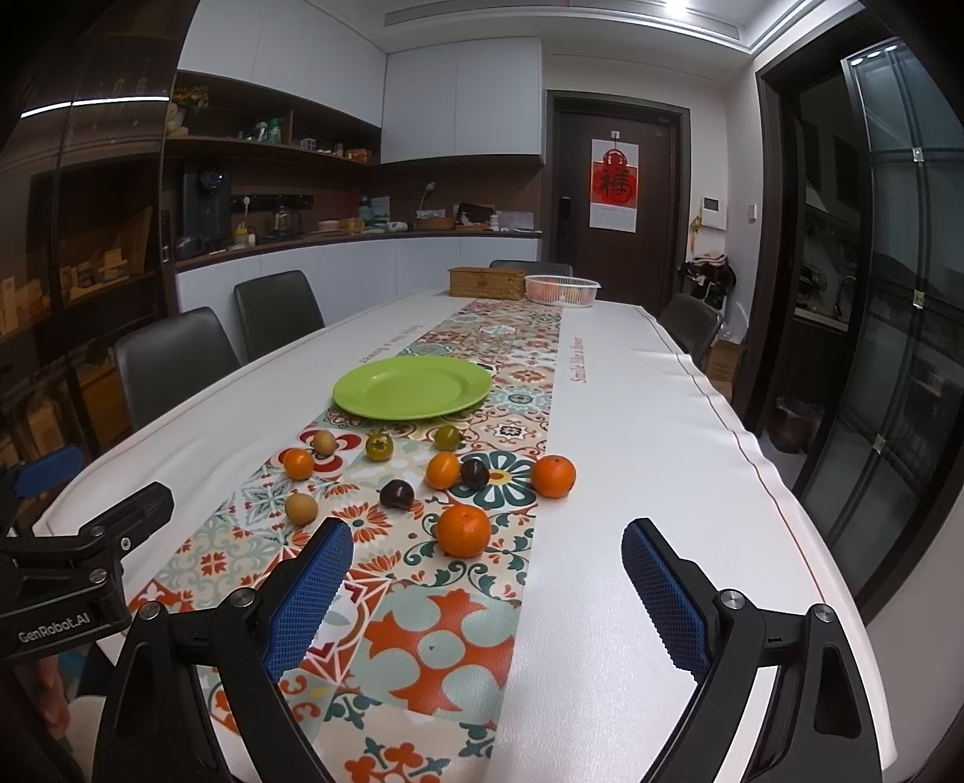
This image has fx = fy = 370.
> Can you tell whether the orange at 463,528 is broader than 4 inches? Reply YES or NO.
NO
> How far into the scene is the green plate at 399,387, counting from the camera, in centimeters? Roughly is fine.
about 52 centimeters
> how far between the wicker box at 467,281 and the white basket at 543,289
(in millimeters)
about 266 millimeters
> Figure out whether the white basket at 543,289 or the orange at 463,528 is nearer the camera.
the orange
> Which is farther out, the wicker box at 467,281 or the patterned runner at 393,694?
the wicker box
